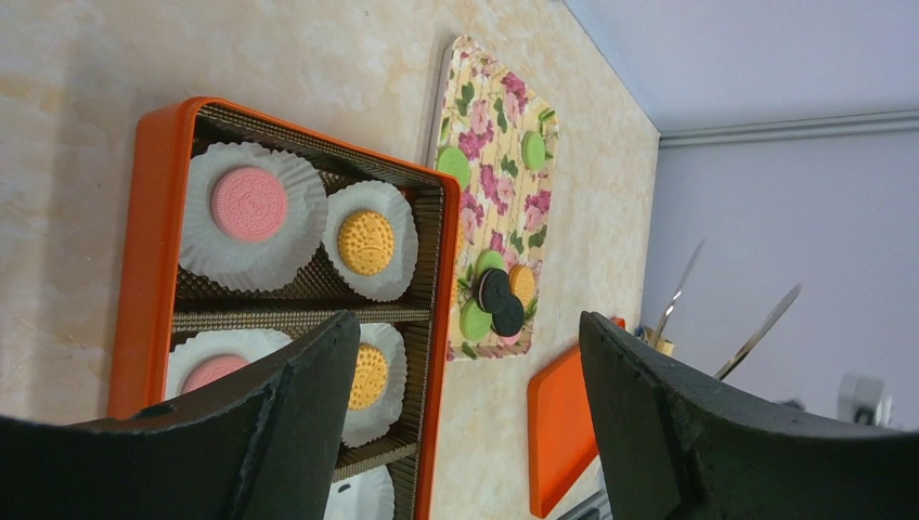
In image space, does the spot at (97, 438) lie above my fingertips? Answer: No
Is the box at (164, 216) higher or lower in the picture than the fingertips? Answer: Higher
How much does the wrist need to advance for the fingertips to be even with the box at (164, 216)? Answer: Around 0.068 m
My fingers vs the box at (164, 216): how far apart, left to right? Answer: 0.137 m left
